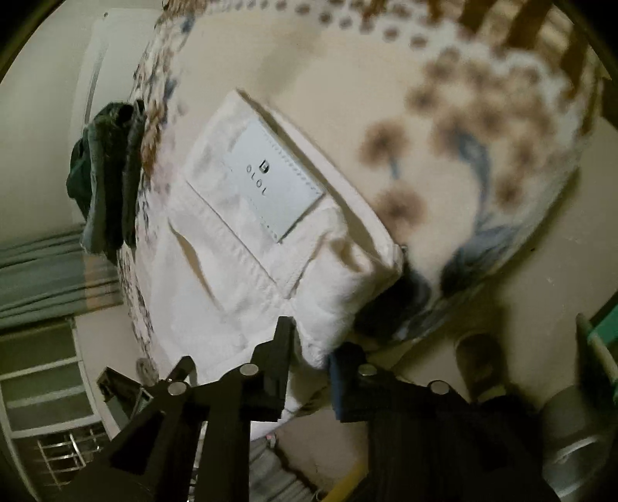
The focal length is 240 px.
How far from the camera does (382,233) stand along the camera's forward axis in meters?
0.098

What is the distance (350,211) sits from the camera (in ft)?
0.350

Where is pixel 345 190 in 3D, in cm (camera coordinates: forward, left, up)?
(10.7, -1.8, 3.3)

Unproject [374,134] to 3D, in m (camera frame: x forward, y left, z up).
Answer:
(0.091, -0.030, 0.056)

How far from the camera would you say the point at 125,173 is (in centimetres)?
43.4

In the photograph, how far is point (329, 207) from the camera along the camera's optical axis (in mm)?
108

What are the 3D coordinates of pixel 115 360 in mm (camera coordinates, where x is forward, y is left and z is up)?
(1190, 1383, -710)

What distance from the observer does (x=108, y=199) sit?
452mm

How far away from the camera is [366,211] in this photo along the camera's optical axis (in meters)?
0.102

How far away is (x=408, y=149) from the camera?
0.083 metres

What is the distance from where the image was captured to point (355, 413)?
6.3 centimetres

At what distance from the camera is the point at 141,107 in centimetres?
40.3
